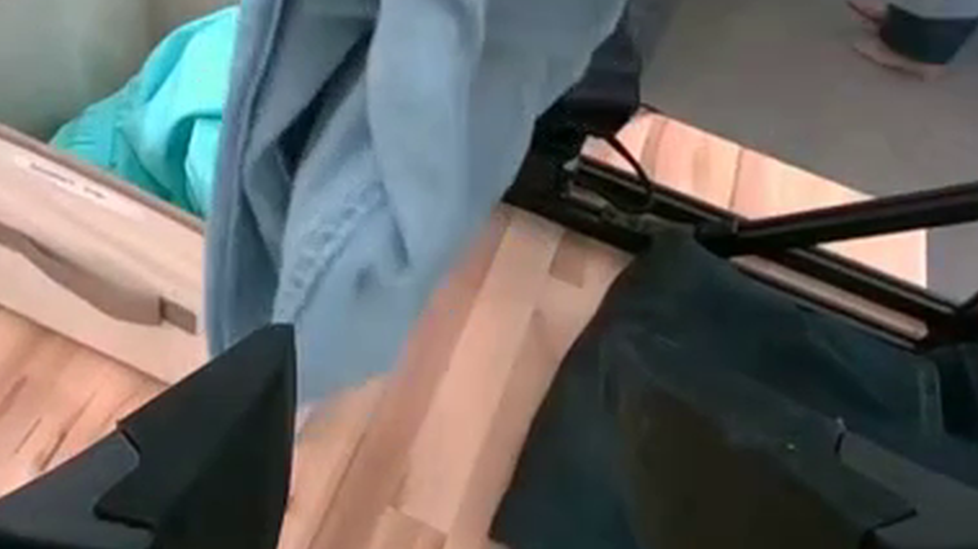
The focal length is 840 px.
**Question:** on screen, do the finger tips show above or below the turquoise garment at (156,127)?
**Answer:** Below.

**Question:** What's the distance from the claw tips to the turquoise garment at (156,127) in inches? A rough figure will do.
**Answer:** ~15in.

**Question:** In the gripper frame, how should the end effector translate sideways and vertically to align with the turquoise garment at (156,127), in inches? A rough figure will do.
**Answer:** Left 5in, then down 2in.

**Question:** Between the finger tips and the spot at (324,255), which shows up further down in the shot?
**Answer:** The finger tips.

